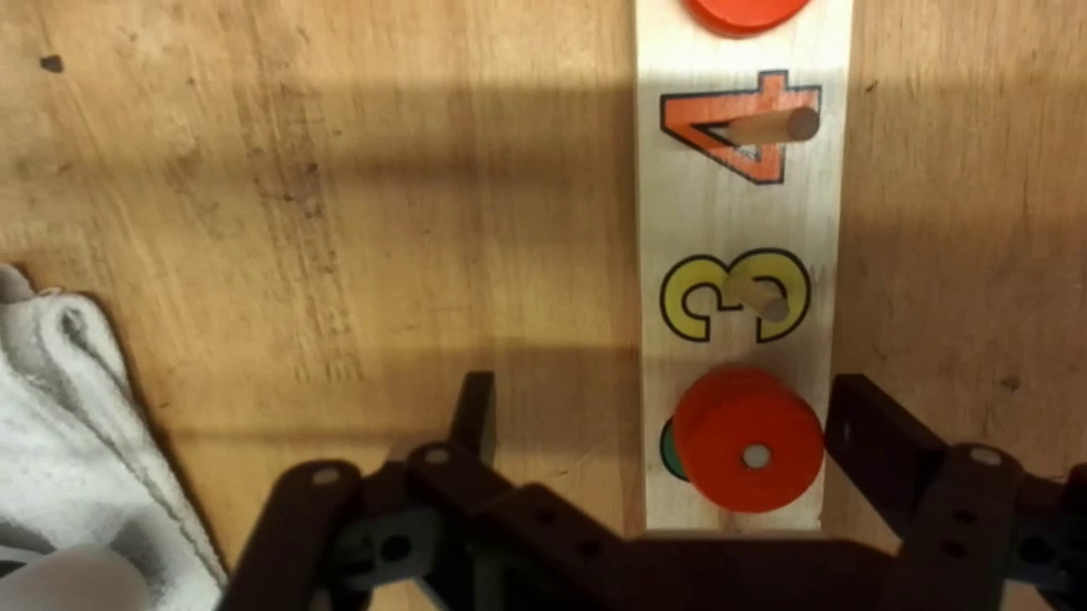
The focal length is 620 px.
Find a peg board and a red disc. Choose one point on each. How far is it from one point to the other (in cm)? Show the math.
Peg board: pixel (737, 204), depth ≈ 17.5 cm
Red disc: pixel (741, 414), depth ≈ 16.5 cm
Difference across the image ≈ 5.7 cm
Depth difference = 17.5 - 16.5 = 1.0 cm
Straight-line distance = √(difference across the image² + depth difference²) = √(5.7² + 1.0²) = 5.8 cm
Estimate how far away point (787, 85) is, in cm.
16.5
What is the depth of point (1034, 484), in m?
0.115
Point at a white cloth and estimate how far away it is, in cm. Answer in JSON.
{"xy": [88, 482], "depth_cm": 19.3}
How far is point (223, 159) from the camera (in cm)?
17.9
